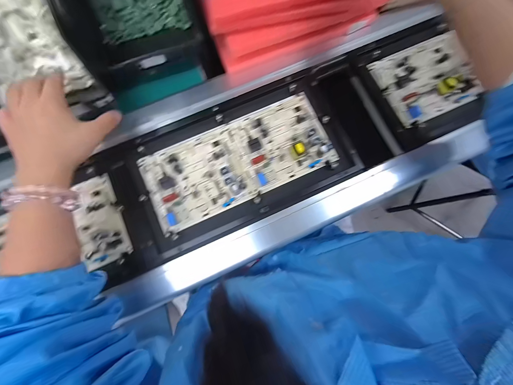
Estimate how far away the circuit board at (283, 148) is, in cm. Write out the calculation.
Opposite edges: (241, 163), (324, 129)
Physical span ≈ 14.2 cm
Span in the image = √((324 − 241)² + (163 − 129)²) = 90 px
Focal length ≈ 230 px
Distance from the camera = focal length × physical span / span in the image = 230 × 14.2 / 90 = 36.3 cm
